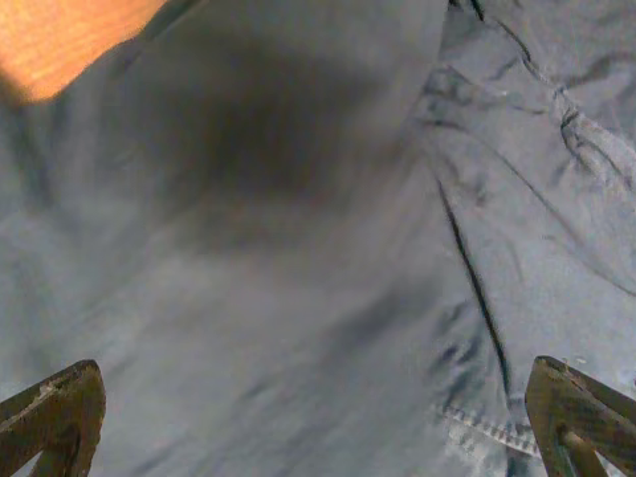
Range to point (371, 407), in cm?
28.0 cm
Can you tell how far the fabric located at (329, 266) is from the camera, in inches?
11.3 in
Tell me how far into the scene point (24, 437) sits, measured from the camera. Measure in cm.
6.9 cm
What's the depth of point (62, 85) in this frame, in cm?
29.2 cm
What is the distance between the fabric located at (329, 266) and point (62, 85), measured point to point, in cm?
22.2 cm
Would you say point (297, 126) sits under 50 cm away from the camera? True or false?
true
